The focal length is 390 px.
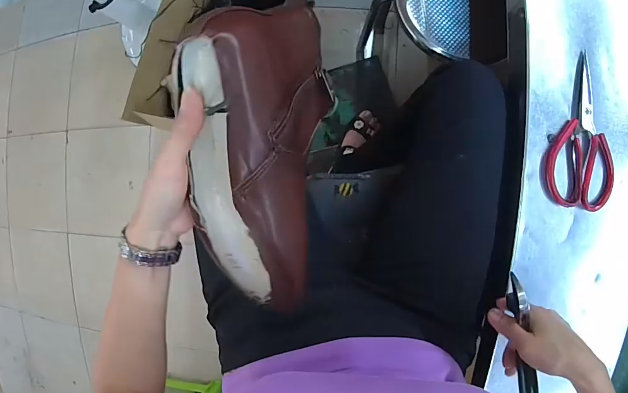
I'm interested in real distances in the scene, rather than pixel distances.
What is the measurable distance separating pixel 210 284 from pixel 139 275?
0.607 feet

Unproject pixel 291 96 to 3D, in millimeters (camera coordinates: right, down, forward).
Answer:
(-17, -75, 287)

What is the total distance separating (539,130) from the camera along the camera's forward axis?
40.2cm

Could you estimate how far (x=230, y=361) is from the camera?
1.429 ft

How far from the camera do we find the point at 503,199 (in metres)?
0.428

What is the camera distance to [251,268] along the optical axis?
301 millimetres

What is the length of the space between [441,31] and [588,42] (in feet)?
1.056

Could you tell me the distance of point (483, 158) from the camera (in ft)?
1.444

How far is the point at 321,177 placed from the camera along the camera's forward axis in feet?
1.764

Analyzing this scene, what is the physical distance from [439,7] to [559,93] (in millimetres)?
358

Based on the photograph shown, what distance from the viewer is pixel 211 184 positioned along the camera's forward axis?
0.278 meters

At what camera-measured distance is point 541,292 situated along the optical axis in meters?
0.414

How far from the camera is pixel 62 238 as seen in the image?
1.280 meters

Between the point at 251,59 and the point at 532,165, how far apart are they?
1.126 feet

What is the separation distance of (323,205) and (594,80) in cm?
40.7

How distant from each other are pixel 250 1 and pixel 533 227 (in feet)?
2.968

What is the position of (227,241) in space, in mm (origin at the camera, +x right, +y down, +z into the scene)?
(-69, 34, 300)

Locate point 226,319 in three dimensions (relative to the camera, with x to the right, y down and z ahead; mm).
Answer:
(-109, 149, 453)
